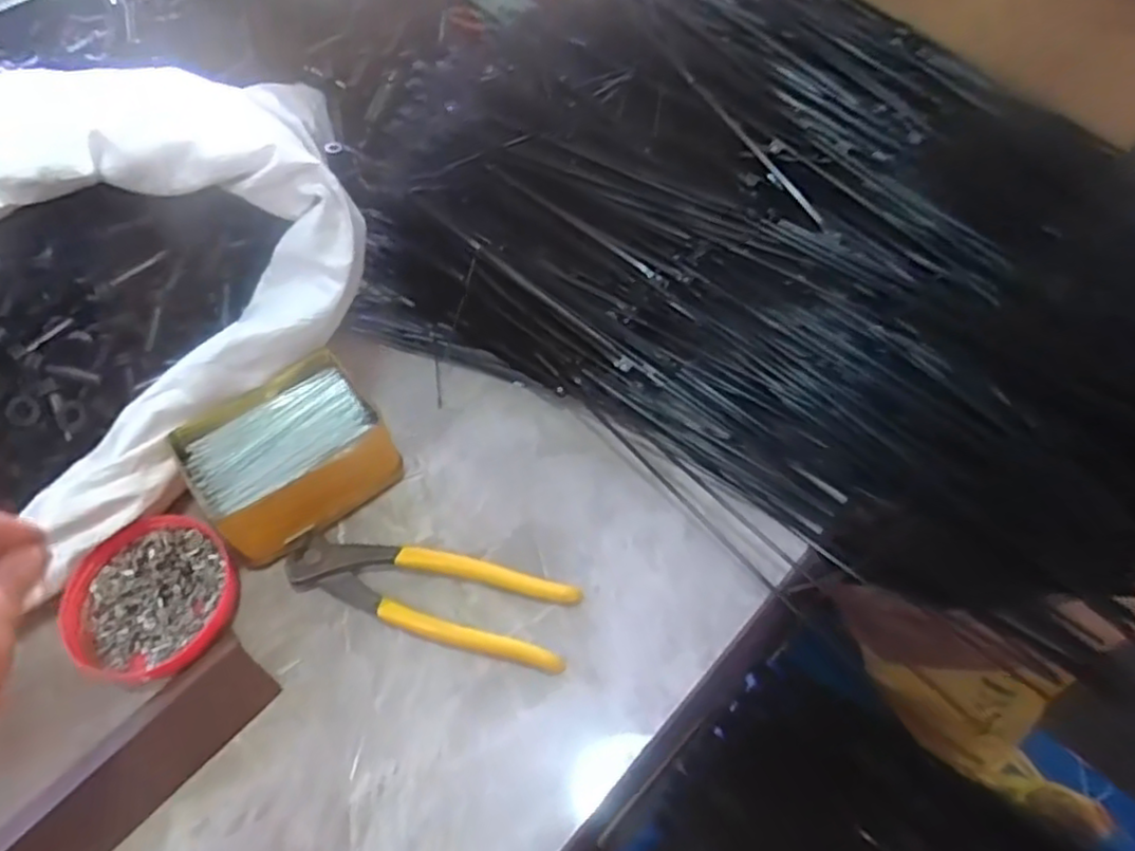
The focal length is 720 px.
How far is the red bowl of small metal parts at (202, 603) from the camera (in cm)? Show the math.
Opposite edges: (60, 599), (239, 598)
Physical size across the view ≈ 10.1 cm
Size in pixels = √((239 - 60)² + (599 - 598)²) = 179 px
Distance = focal length × physical size / size in pixels = 720 × 10.1 / 179 = 40.6 cm
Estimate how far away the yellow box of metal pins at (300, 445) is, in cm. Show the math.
Opposite edges: (202, 511), (371, 406)
Physical size across the view ≈ 12.1 cm
Size in pixels = √((371 - 202)² + (511 - 406)²) = 199 px
Distance = focal length × physical size / size in pixels = 720 × 12.1 / 199 = 43.8 cm
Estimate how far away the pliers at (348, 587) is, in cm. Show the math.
Opposite edges: (290, 581), (561, 656)
Physical size across the view ≈ 15.7 cm
Size in pixels = √((561 - 290)² + (656 - 581)²) = 281 px
Distance = focal length × physical size / size in pixels = 720 × 15.7 / 281 = 40.2 cm
